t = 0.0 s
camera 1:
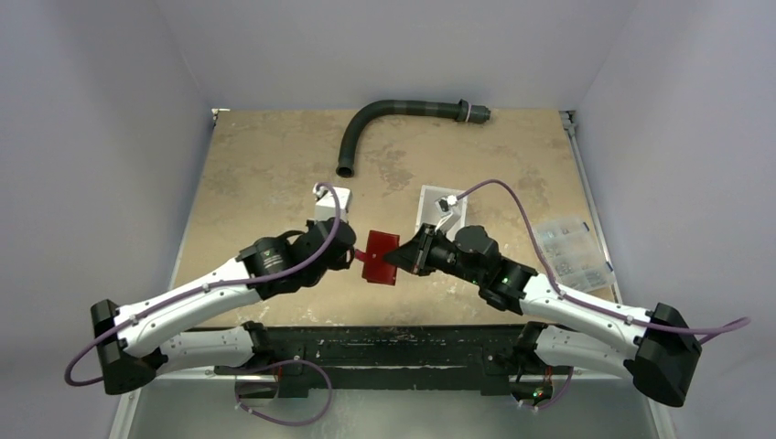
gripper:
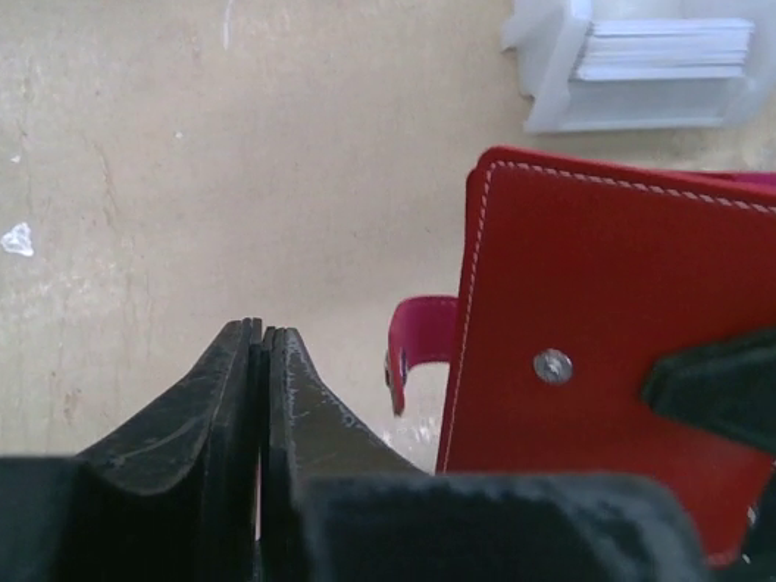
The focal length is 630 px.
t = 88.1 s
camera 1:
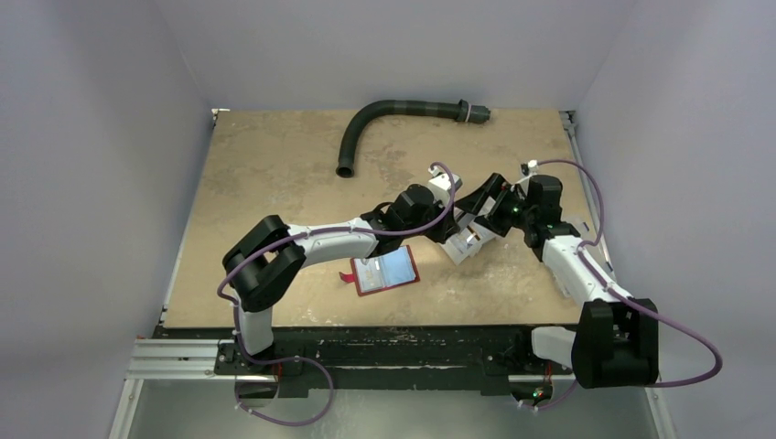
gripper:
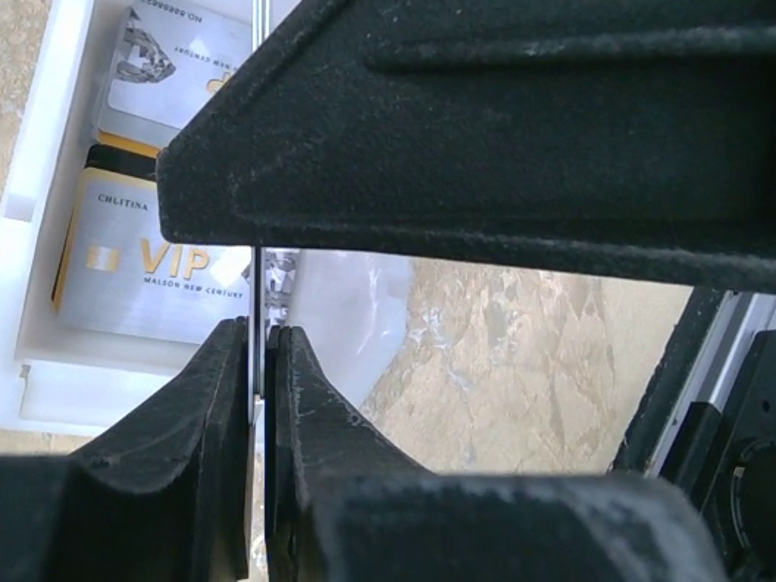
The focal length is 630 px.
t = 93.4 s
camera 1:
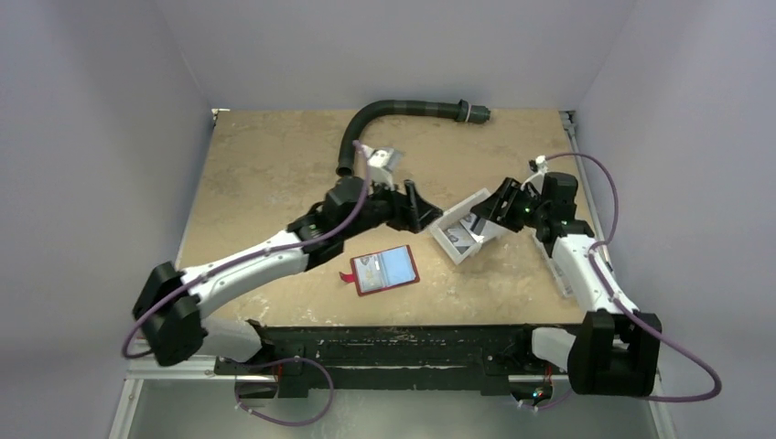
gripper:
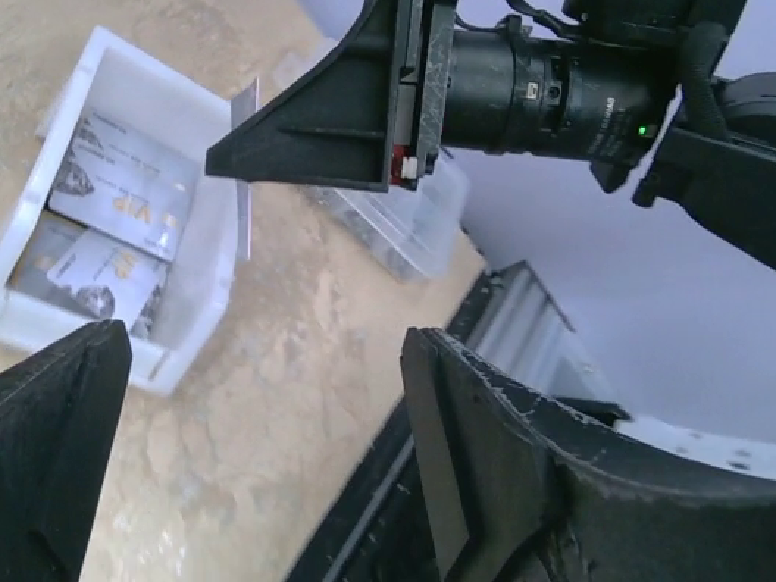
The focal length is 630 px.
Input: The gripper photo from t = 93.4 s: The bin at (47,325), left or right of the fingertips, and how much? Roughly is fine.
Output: Left: 0.12 meters
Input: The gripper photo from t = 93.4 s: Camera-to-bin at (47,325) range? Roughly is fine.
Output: 0.32 meters
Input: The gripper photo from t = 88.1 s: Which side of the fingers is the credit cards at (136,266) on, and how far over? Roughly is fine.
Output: Left: 0.05 meters
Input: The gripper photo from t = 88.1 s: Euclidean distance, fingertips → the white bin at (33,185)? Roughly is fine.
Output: 0.07 meters
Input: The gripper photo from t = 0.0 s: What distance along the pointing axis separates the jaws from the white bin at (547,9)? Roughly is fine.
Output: 0.19 meters
